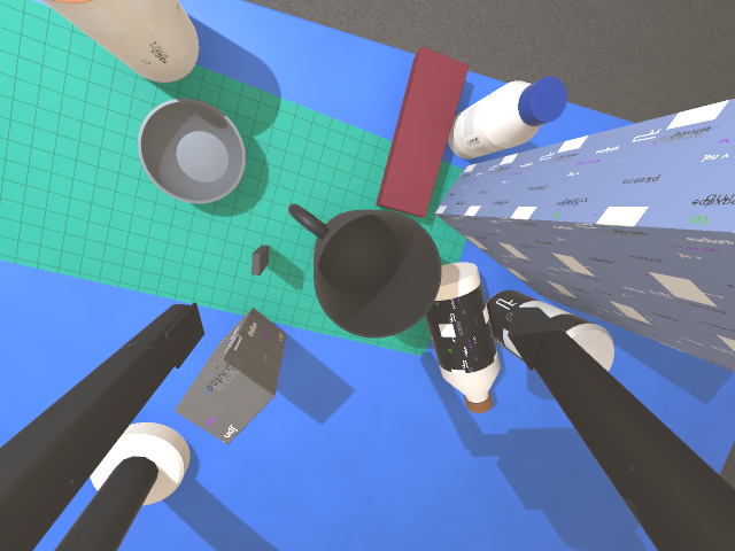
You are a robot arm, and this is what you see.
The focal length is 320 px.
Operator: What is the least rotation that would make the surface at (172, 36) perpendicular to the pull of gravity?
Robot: 90 deg
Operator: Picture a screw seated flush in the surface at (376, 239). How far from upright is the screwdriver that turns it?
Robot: 0 deg
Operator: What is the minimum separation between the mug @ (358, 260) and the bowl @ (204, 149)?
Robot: 5 centimeters
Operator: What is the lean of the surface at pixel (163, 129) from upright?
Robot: 39 deg
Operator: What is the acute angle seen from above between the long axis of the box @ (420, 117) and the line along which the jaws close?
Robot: 76 deg
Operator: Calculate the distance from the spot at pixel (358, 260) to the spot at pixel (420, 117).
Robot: 15 centimeters
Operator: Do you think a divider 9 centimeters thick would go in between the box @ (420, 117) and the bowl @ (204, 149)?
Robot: yep
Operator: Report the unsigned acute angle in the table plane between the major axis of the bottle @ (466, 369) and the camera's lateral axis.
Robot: 72 deg
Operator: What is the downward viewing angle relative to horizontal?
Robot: 74 deg
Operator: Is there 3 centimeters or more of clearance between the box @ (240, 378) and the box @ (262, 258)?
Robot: yep
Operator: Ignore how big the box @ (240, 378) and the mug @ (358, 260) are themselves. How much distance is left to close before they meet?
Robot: 7 centimeters
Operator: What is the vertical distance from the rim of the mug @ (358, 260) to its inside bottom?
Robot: 11 centimeters
